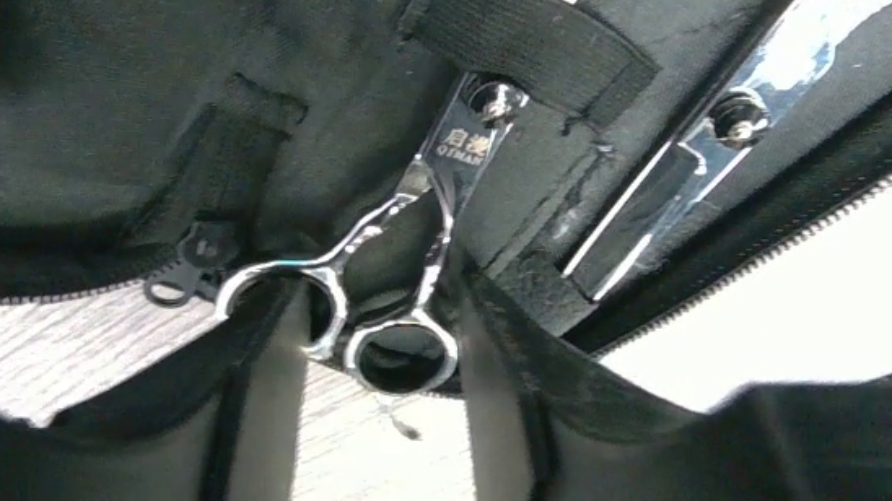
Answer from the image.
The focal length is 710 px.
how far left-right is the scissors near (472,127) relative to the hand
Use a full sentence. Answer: Relative to the jaws, the side-to-side position of the scissors near (472,127) is 1.7 centimeters right.
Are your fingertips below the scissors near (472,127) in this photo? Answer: Yes.
